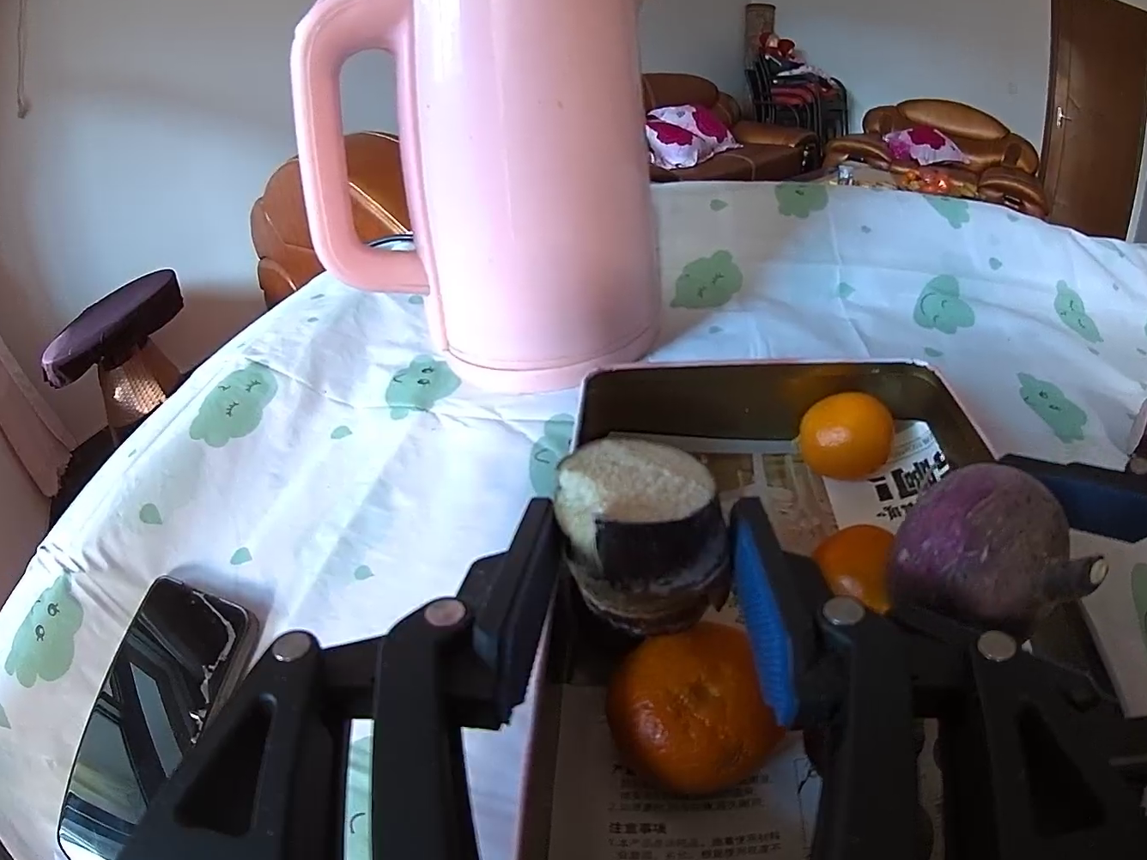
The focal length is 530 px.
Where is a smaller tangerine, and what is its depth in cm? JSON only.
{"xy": [846, 438], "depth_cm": 19.5}
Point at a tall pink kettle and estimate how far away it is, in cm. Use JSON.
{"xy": [512, 43], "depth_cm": 19.2}
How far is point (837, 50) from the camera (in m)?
3.46
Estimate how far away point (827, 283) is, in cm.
35.5
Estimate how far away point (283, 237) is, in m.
1.33
